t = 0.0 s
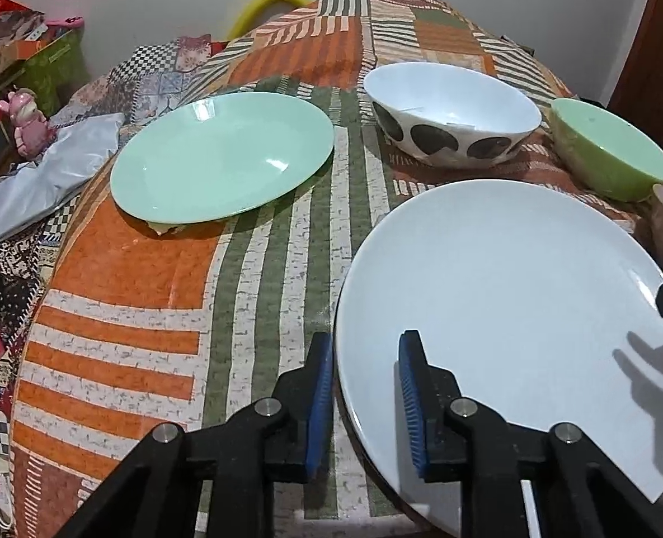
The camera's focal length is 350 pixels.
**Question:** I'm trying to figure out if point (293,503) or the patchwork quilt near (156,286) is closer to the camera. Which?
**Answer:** point (293,503)

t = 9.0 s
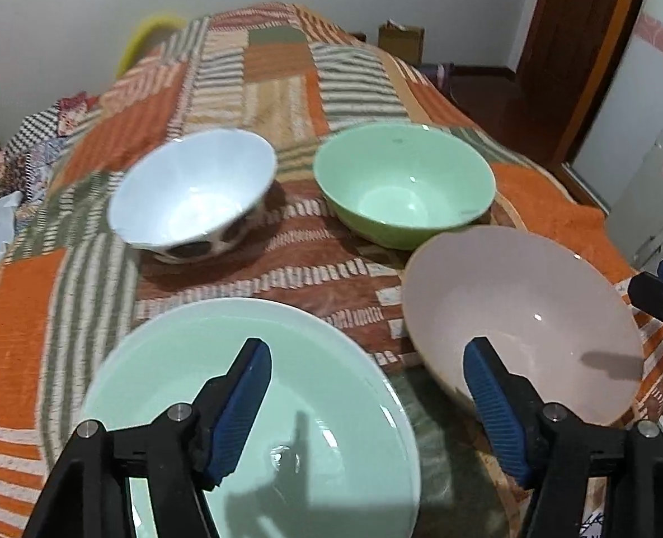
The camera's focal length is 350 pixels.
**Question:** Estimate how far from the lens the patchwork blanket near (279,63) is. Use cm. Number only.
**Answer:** 49.1

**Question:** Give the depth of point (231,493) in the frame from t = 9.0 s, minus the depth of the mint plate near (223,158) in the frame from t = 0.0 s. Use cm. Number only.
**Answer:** -10.1

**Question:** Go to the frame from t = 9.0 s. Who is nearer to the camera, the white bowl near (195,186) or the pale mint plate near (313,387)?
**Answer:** pale mint plate

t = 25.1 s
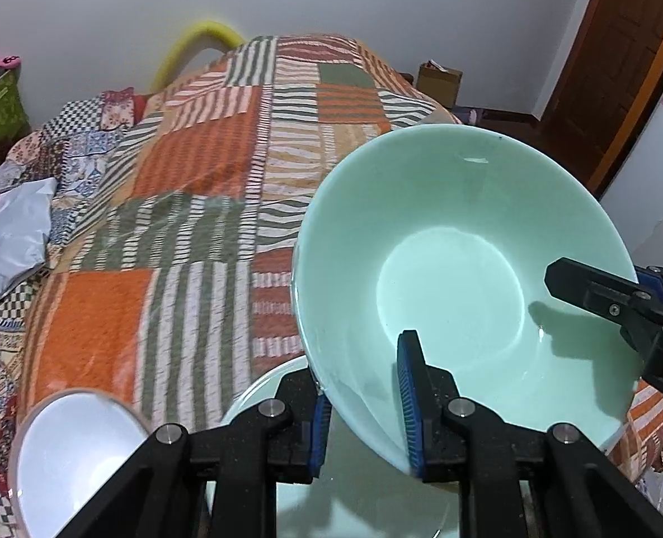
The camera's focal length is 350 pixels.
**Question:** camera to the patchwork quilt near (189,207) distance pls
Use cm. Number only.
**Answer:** 38.9

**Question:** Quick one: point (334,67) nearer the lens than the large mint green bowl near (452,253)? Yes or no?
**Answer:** no

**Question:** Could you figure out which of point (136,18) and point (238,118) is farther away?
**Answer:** point (136,18)

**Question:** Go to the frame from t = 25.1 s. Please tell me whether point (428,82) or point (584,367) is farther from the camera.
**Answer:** point (428,82)

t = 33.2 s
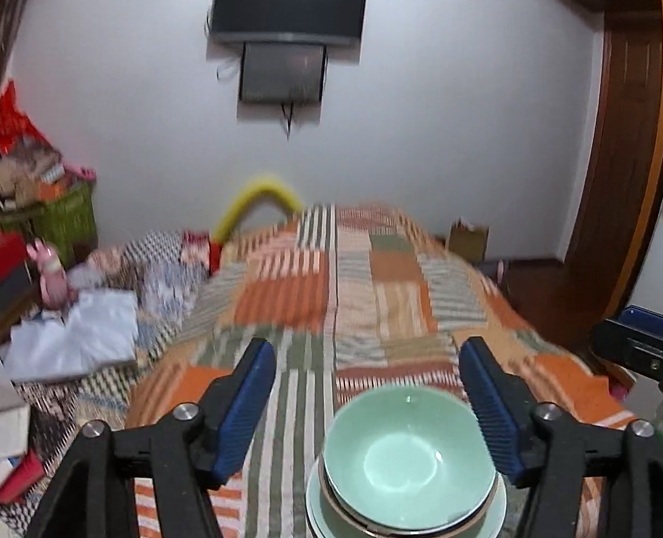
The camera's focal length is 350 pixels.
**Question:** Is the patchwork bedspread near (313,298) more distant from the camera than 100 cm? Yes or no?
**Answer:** no

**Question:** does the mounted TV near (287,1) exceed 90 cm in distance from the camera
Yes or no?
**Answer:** yes

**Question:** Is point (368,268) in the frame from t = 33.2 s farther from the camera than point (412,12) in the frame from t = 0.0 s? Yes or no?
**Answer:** yes

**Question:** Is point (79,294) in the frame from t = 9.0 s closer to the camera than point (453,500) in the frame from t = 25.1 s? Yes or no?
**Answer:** no

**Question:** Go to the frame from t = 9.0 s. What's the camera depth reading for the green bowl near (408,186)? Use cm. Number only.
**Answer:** 31.1

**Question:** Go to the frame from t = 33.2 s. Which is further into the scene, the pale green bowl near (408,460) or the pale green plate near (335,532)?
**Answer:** pale green bowl

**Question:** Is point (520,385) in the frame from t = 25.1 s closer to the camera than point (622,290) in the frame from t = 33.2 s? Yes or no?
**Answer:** yes

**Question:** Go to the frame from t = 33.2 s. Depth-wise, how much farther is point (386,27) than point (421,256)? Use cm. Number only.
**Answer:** 58.6

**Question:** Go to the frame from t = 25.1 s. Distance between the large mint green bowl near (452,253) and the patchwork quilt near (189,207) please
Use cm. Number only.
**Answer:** 33.3

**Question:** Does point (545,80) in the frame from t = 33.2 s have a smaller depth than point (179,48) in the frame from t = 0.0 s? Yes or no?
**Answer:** no

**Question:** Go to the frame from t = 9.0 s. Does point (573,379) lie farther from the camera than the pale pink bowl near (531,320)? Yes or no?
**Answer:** no

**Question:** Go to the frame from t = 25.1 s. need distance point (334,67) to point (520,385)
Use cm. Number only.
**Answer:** 68.0

